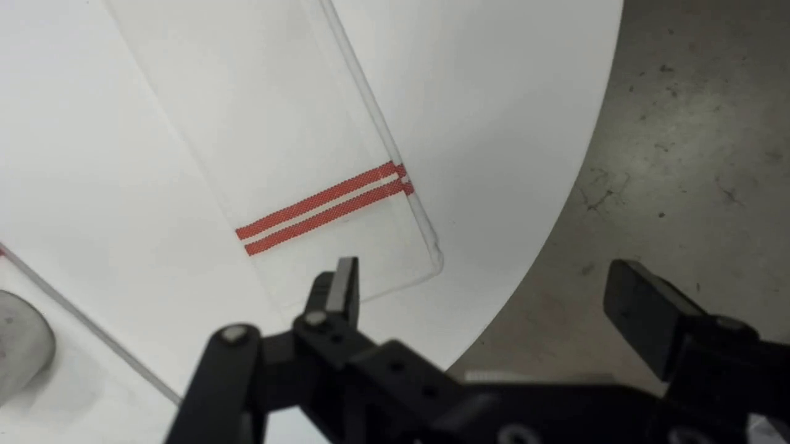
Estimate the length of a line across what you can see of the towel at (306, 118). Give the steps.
Real size ≈ 13.8 cm
Endpoints: (204, 172), (367, 87)
Size in the image = √((367 − 204)² + (172 − 87)²) = 184 px
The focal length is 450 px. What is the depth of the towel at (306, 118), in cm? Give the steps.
Distance from the camera = focal length × real size ÷ size in the image = 450 × 13.8 ÷ 184 = 33.8 cm
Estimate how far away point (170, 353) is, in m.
0.39
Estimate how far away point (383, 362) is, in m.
0.09
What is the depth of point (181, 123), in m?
0.33
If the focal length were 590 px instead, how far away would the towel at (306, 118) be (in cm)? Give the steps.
Distance from the camera = focal length × real size ÷ size in the image = 590 × 13.8 ÷ 184 = 44.2 cm
